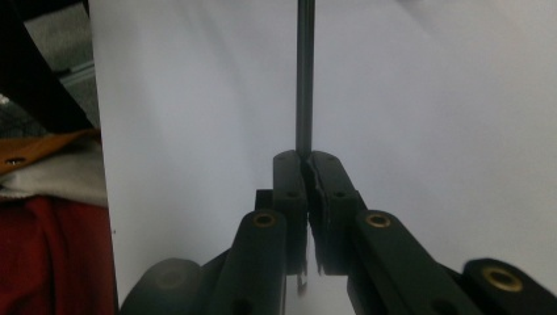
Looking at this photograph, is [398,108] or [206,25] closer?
[398,108]

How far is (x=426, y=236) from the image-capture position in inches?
6.64

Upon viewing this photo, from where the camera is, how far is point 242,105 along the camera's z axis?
0.225 meters

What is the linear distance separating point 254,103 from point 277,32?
0.078 metres

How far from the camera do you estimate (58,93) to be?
408 millimetres

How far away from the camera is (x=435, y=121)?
7.86 inches

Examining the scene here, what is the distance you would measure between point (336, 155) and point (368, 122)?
0.035m

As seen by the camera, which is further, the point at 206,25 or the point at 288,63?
the point at 206,25

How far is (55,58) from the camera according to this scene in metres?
1.211

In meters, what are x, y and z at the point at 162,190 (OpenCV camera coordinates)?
(-0.082, 0.024, 0.201)

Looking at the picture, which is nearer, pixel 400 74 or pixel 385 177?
pixel 385 177

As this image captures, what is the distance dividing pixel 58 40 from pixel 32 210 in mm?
1379

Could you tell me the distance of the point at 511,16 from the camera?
0.759 ft

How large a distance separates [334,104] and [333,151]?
0.130 ft

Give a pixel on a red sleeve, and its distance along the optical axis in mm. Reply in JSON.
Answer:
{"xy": [53, 256], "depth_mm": 224}

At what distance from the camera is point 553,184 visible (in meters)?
0.173

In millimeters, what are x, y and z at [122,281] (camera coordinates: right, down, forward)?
(-97, 78, 177)

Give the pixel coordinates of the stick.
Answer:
[304, 79]

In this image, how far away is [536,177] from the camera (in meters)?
0.176
